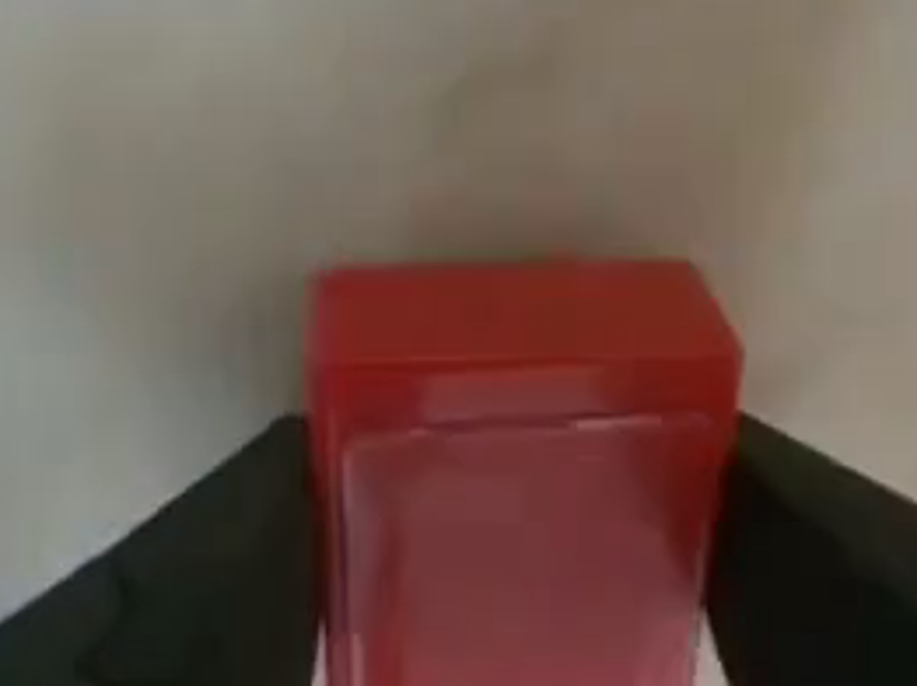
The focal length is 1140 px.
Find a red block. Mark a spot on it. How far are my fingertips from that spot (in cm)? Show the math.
Where the fingertips would meet: pixel (521, 464), depth ≈ 11.0 cm
Red block: pixel (523, 383), depth ≈ 8.8 cm
Ahead = object depth - fingertip depth = 8.8 - 11.0 = -2.2 cm
Right of the fingertips ≈ -0.2 cm
Down from the fingertips ≈ -1.0 cm
Distance = sqrt(ahead^2 + right^2 + down^2) = sqrt((-2.2)^2 + (-0.2)^2 + (-1.0)^2) = 2.4 cm
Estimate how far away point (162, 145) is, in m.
0.096
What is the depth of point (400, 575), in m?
0.095
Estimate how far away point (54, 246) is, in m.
0.099
